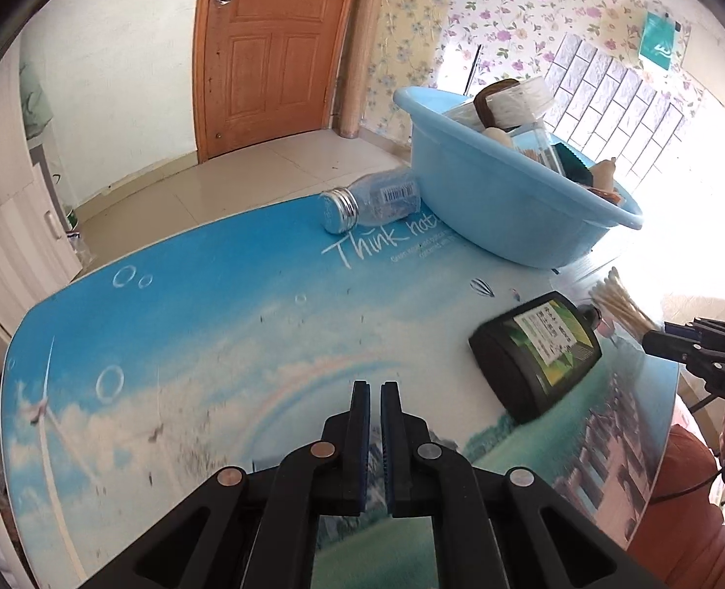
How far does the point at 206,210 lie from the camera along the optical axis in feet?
3.459

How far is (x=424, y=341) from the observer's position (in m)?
0.163

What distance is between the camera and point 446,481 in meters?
0.058

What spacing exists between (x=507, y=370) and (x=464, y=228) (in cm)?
12.6

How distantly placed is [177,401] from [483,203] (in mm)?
216

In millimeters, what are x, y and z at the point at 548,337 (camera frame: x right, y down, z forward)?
(108, 23, 150)

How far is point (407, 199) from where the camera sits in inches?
8.77

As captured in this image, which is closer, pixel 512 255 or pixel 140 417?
pixel 140 417

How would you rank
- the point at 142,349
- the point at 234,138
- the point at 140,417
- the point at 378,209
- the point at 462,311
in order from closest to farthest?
the point at 140,417 → the point at 142,349 → the point at 462,311 → the point at 378,209 → the point at 234,138

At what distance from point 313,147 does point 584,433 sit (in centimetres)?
173.8

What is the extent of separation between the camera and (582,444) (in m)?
0.127

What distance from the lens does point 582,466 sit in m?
0.118

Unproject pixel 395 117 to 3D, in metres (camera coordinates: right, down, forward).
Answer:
(0.176, -1.015, 1.505)

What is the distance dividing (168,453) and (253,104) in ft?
5.486

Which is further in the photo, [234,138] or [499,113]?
[234,138]

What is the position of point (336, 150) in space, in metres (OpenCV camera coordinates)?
(-0.148, -0.809, 1.553)

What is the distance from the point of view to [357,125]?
1.661m

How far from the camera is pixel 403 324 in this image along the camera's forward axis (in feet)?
0.555

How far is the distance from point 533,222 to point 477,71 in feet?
4.609

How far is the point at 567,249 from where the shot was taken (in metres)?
0.190

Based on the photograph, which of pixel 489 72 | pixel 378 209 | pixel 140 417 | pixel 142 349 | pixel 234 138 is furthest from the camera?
pixel 234 138

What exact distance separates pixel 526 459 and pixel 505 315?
80mm

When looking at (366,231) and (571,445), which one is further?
(366,231)
